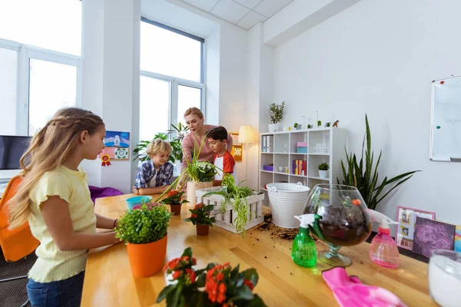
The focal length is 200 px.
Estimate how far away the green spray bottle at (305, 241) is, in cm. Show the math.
Edge pixels: (305, 214), (303, 267)
Real size ≈ 19.2 cm
Size in pixels = sqrt((305 - 303)^2 + (267 - 214)^2) = 53 px
Depth = focal length * real size / size in pixels = 200 * 19.2 / 53 = 72.5 cm
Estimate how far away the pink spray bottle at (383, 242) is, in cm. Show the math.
Edge pixels: (382, 213), (384, 267)
Real size ≈ 20.1 cm
Size in pixels = sqrt((384 - 382)^2 + (267 - 213)^2) = 54 px
Depth = focal length * real size / size in pixels = 200 * 20.1 / 54 = 74.4 cm
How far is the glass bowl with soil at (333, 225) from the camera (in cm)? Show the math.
Edge pixels: (337, 184), (337, 266)
Real size ≈ 29.0 cm
Size in pixels = 266 - 184 = 82 px
Depth = focal length * real size / size in pixels = 200 * 29.0 / 82 = 70.7 cm
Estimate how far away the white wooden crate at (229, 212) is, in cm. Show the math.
Edge pixels: (196, 203), (262, 211)
Real size ≈ 35.0 cm
Size in pixels = sqrt((262 - 196)^2 + (211 - 203)^2) = 66 px
Depth = focal length * real size / size in pixels = 200 * 35.0 / 66 = 106.1 cm
